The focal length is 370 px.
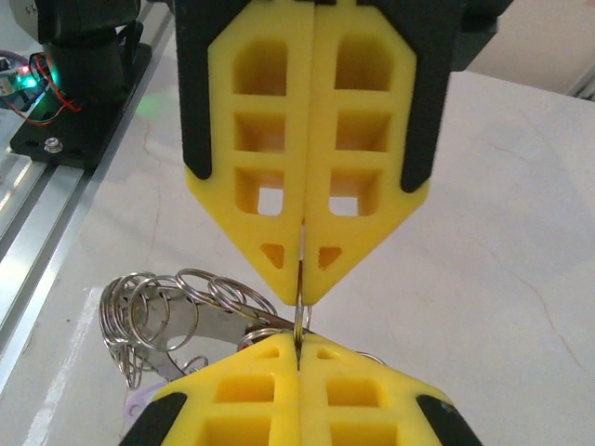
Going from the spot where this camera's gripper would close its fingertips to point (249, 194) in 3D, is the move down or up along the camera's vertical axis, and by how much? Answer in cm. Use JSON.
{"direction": "up", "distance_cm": 4.0}

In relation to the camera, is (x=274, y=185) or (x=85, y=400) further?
(x=85, y=400)

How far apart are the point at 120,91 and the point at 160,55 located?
10.6 cm

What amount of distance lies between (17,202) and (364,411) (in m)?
0.324

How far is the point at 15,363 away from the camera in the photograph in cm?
22.0

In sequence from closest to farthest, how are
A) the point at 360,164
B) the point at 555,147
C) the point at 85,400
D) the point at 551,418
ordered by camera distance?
the point at 360,164 < the point at 85,400 < the point at 551,418 < the point at 555,147

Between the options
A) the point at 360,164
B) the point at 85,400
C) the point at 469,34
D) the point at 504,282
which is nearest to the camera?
the point at 360,164

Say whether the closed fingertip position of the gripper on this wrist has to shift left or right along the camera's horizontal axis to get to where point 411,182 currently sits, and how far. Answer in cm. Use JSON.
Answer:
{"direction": "right", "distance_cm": 2.2}

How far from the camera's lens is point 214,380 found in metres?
0.068

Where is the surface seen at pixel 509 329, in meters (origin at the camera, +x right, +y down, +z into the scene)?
(0.185, 0.093, 0.315)

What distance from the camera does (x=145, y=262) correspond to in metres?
0.277

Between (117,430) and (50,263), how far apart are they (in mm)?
128

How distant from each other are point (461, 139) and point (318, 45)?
0.464 m

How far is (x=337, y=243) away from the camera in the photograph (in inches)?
3.09

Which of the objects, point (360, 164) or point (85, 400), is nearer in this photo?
point (360, 164)

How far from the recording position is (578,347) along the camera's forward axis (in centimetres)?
32.0

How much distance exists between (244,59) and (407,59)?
3.0 cm

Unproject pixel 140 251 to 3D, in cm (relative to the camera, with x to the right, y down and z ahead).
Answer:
(-12.0, 2.2, 28.1)

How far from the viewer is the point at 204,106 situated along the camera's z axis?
0.233 feet

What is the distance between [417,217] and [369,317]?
13.0 cm

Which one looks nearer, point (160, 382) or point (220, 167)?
point (220, 167)

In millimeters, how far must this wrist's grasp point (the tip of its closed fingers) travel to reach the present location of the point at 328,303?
201

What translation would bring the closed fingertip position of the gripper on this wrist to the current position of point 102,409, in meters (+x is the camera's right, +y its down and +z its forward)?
(-0.117, 0.078, 0.122)

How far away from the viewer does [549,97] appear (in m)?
0.611

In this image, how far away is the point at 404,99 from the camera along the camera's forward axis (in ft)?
0.223

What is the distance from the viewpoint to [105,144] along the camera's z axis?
0.330m

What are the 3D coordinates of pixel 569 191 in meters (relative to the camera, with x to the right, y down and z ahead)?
(0.347, -0.039, 0.459)
